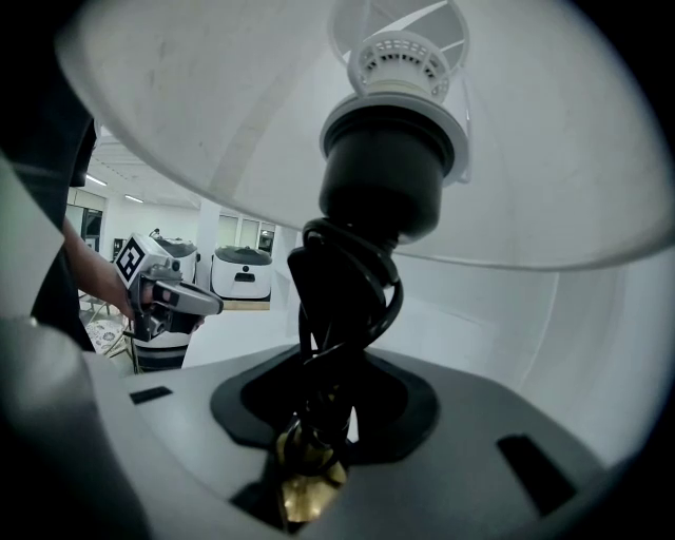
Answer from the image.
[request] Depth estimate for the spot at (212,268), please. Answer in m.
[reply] ~1.095 m
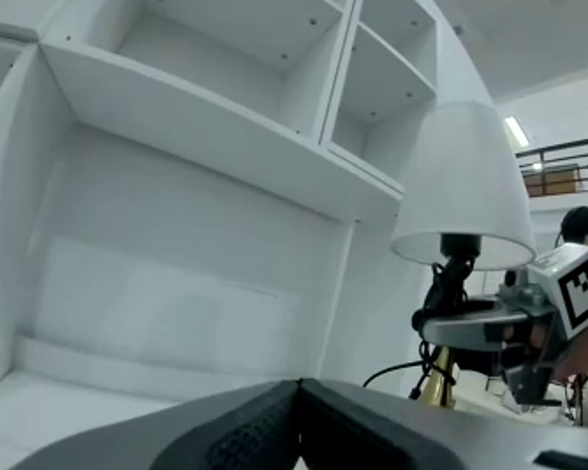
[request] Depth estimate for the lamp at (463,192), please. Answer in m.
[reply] ~0.206 m
